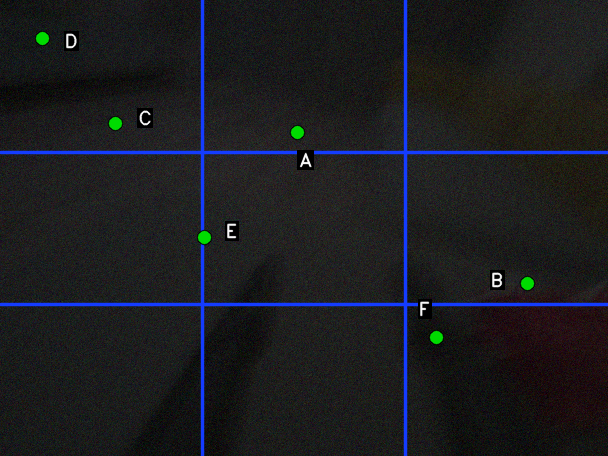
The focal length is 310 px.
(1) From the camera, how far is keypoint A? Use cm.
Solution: 229.3 centimeters.
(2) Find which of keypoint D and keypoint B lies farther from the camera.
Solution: Keypoint D.
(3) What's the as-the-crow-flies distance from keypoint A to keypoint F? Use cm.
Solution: 233.6 centimeters.
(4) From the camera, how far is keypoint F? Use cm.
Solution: 7.1 centimeters.
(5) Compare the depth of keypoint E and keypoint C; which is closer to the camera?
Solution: Keypoint E.
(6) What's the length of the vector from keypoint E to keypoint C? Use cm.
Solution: 171.7 centimeters.
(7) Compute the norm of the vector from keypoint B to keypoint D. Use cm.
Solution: 227.5 centimeters.
